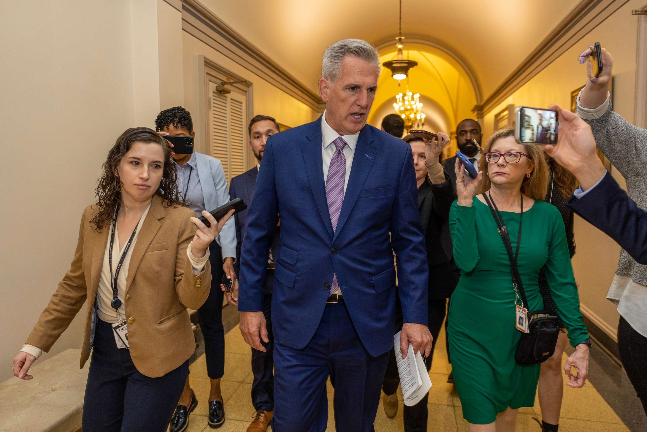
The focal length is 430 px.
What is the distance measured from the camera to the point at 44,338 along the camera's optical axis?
1.75 metres

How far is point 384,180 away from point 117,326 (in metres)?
1.23

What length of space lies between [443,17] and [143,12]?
719 centimetres

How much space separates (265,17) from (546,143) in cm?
624

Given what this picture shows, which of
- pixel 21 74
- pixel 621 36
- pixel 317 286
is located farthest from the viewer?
pixel 621 36

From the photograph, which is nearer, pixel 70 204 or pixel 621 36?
pixel 70 204

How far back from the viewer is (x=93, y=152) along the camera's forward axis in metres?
3.55

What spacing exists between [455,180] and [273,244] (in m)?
1.63

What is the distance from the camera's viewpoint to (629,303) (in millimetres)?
1626

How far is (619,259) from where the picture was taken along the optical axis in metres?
1.74

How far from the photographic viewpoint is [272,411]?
2850 mm

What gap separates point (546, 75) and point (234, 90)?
4.57 meters

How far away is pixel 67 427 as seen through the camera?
2301 mm

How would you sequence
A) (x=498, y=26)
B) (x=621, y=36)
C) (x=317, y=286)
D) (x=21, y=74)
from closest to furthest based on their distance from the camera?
(x=317, y=286) < (x=21, y=74) < (x=621, y=36) < (x=498, y=26)

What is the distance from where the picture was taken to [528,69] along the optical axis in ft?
23.7

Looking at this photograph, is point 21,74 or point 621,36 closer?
point 21,74

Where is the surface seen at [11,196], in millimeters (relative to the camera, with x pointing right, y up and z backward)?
(-2020, 124, -2771)

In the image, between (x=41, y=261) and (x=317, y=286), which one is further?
(x=41, y=261)

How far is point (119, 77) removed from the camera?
389cm

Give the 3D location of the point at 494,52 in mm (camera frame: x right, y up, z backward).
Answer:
(3498, 3350, -8773)

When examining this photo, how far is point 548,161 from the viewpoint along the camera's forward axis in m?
2.80

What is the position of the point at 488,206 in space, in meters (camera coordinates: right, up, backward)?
(0.80, 0.04, -2.08)

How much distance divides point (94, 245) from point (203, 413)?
180cm
